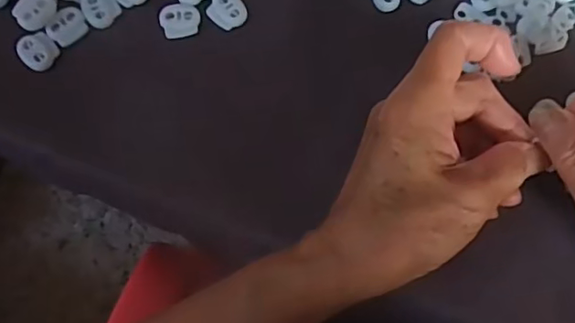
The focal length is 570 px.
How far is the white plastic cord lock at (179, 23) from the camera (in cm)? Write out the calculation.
Opposite edges: (159, 21), (201, 21)
Actual span ≈ 2.4 cm
Apparent span = 201 − 159 = 42 px
Distance from the camera = focal length × actual span ÷ apparent span = 570 × 2.4 ÷ 42 = 32.6 cm
